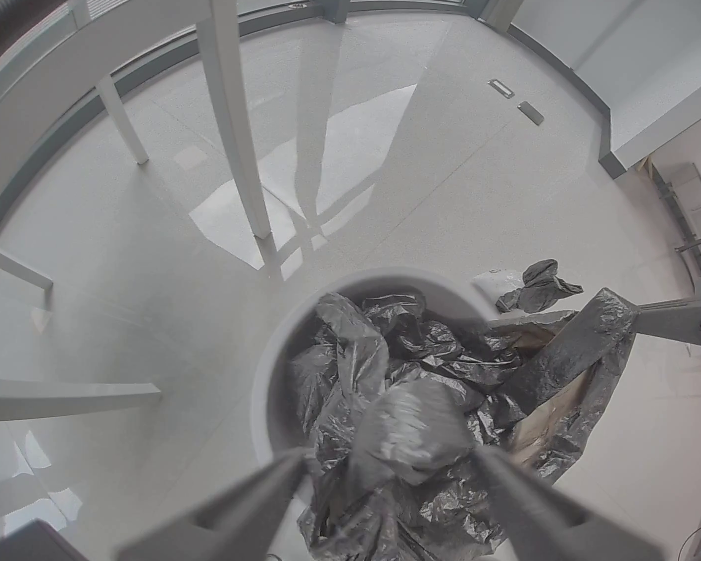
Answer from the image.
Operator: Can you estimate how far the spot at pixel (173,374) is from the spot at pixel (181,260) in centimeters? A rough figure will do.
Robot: Around 19 cm.
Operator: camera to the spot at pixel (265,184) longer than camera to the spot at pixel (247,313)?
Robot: Yes.
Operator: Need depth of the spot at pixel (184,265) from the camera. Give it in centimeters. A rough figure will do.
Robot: Around 42 cm.
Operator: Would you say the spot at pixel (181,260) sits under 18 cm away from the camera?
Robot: No.
